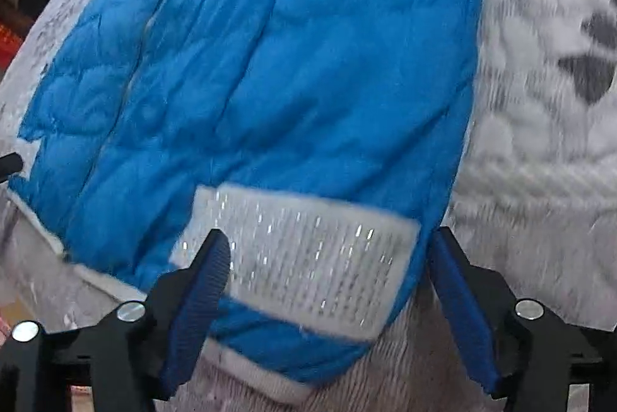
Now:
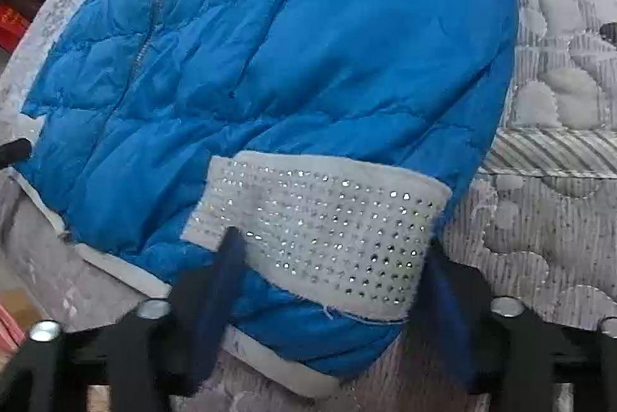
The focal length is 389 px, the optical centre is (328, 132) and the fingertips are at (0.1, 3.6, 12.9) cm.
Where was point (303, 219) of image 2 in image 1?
[278, 250]
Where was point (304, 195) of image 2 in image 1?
[279, 228]
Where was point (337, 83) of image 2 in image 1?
[309, 123]
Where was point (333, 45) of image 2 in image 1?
[304, 86]
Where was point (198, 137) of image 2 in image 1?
[185, 168]
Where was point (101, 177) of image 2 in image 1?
[97, 203]
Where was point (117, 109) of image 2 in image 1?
[110, 137]
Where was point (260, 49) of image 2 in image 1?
[239, 86]
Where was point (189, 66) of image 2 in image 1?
[175, 99]
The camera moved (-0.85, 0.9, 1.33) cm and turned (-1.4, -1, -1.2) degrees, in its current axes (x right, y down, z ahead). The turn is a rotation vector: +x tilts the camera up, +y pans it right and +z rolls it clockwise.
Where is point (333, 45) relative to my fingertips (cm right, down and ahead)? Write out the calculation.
Match in image 1: (304, 86)
Lens distortion: small
With the camera's turn undone = (304, 86) rotated by (1.4, 1, 1.2) degrees = (312, 76)
Parallax in y = 76 - 45 = 31 px
Pixels from centre = 76 - 132 = -56 px
Depth = (focal length · move down - pixels from centre · move ahead) / parallax = (389 · 0.9 - (-56) · 1.33) / 31 = (350.1 - (-74.48)) / 31 = 424.58 / 31 = 13.7 cm
Right of the camera = (x - centre x) · depth / focal length = (333 - 328) · 13.7 / 389 = 0.2 cm
Down from the camera = (y - centre y) · depth / focal length = (45 - 132) · 13.7 / 389 = -3.1 cm
From the fingertips = (right, down, depth) - fingertips = (0.2, -3.1, 13.7) - (0.1, 3.6, 12.9) = (0.1, -6.7, 0.8) cm
Between the fingers? no
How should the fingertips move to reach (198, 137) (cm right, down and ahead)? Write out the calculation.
Match in image 1: (185, 168)
Lens distortion: too large to triangulate
Estimated depth ≈ 16.4 cm
Right of the camera ≈ -5.7 cm
Down from the camera ≈ 0.2 cm
From the fingertips = (right, down, depth) - fingertips = (-5.7, 0.2, 16.4) - (0.1, 3.6, 12.9) = (-5.8, -3.4, 3.5) cm
Between the fingers? no
